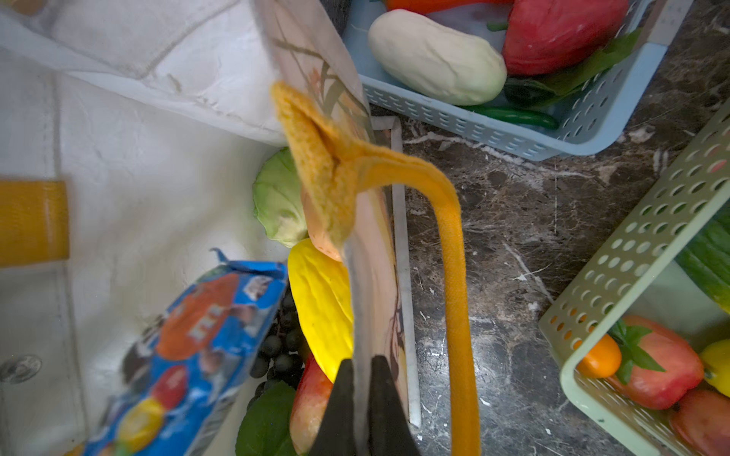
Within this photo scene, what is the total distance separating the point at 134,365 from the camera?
0.08m

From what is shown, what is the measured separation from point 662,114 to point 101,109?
1.236 feet

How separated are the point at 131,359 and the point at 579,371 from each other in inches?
10.14

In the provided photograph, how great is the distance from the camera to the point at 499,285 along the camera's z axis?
25.2 centimetres

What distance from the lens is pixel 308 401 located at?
0.602 ft

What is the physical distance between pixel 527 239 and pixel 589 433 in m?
0.17

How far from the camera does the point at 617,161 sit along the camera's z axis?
22.0cm

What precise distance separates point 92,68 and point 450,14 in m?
0.27

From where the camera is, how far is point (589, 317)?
0.584 ft

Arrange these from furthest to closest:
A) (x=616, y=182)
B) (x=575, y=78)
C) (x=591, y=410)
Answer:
(x=616, y=182)
(x=575, y=78)
(x=591, y=410)

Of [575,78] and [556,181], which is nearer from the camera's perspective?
[575,78]

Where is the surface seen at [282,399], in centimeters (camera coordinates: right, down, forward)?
(-6.8, 13.5, 21.2)

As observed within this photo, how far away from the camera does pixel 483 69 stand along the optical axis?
20.4 cm

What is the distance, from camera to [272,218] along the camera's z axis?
8.77 inches

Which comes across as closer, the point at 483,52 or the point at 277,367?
the point at 483,52

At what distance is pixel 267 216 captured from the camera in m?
0.22

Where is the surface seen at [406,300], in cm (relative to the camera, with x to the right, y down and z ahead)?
(4.5, 7.6, 27.9)

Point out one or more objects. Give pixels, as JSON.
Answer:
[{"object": "yellow handle", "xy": [449, 236]}]
